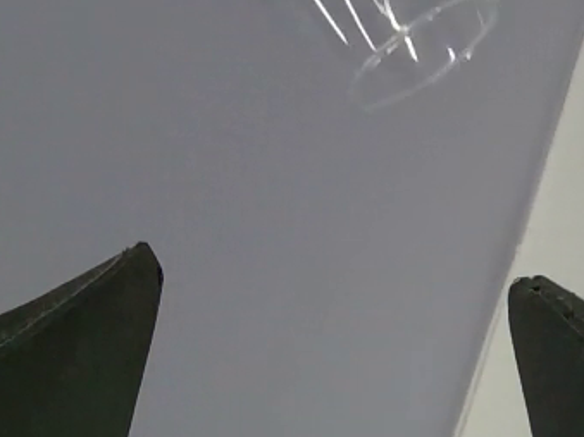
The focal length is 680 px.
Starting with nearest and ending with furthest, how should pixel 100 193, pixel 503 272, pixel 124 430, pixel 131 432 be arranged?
pixel 124 430, pixel 100 193, pixel 131 432, pixel 503 272

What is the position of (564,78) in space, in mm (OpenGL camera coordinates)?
(287, 148, -684)

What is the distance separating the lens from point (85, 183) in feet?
1.938

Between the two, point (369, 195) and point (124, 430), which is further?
point (369, 195)

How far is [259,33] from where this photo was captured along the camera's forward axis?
0.605 metres

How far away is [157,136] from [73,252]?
0.402ft

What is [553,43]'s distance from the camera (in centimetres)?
67.4

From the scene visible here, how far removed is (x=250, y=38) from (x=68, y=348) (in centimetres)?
52.5

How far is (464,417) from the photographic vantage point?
2.352 feet

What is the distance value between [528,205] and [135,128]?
0.405 m

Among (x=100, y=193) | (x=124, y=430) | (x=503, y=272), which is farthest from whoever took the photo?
(x=503, y=272)

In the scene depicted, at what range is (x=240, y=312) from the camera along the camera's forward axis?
64.9cm

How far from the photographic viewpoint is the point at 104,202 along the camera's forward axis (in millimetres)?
599

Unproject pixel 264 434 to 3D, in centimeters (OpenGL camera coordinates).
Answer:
(-2.6, -21.4, -67.7)

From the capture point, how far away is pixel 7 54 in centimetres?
55.5

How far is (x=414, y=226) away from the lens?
2.213ft

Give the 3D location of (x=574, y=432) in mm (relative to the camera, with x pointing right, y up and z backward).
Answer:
(45, -34, -104)

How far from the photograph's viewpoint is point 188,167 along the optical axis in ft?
2.011

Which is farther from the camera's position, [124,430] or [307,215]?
[307,215]

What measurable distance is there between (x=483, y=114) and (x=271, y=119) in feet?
0.717

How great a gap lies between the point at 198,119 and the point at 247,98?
0.047 m

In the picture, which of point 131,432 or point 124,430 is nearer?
point 124,430

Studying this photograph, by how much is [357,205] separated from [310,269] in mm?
77
